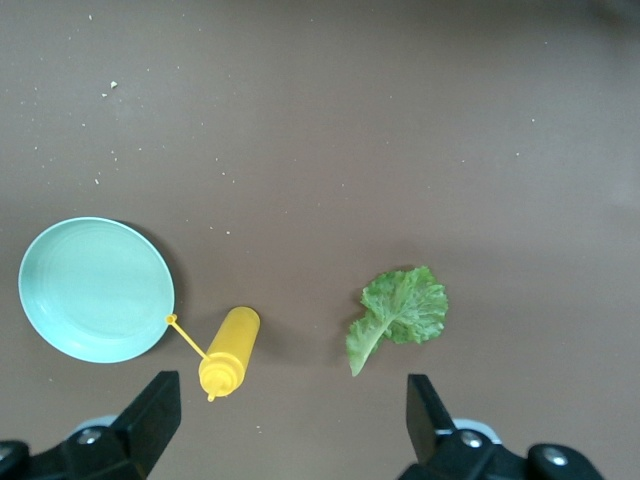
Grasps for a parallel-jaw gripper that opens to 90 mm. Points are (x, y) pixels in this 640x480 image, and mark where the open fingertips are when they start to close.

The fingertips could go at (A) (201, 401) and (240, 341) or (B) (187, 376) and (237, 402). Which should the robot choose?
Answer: A

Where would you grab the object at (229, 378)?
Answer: [[191, 369], [212, 335]]

